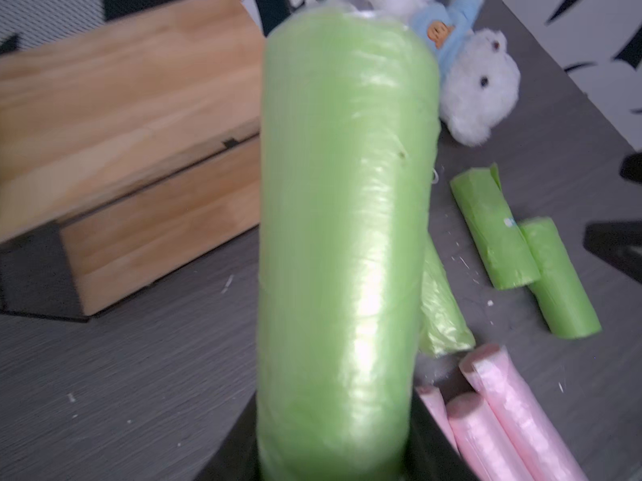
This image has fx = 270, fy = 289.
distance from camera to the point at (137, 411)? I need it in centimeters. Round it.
30 cm

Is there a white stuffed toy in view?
Yes, near the top.

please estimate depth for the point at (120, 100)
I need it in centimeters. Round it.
21 cm

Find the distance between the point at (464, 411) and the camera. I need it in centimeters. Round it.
27 cm

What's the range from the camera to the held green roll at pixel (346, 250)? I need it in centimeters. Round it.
5 cm

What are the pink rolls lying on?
The pink rolls are lying on a dark grey surface.

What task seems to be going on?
Picking up or moving plastic bag rolls.

